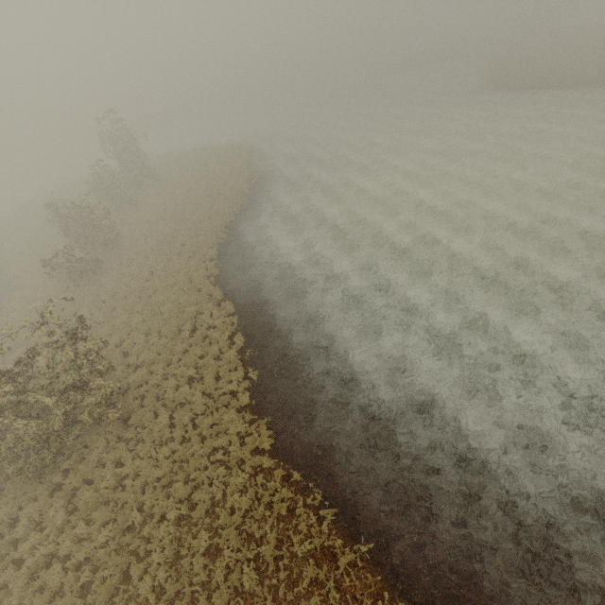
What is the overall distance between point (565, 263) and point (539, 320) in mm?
4888

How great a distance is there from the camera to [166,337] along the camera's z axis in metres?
17.0

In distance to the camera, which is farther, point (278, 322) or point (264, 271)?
point (264, 271)

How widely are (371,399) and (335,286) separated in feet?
23.9

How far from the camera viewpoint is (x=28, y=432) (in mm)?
9805

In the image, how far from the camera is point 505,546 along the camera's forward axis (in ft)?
27.7

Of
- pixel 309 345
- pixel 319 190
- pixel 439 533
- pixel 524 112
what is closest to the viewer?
pixel 439 533

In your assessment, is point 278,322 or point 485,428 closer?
point 485,428

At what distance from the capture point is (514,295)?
14977mm

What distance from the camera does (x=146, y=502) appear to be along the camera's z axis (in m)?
10.6

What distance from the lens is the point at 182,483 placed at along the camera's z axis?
1117cm

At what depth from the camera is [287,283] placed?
18594 millimetres

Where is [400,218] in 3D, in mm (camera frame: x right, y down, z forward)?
(7106, -6076, 21969)

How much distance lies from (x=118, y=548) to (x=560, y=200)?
2941 cm

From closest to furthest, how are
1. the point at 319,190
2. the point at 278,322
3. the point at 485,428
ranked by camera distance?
the point at 485,428 < the point at 278,322 < the point at 319,190

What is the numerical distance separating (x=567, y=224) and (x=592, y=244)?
220 cm

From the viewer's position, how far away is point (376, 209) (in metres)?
23.5

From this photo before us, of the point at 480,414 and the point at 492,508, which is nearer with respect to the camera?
the point at 492,508

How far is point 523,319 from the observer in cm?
1388

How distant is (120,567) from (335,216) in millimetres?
22394
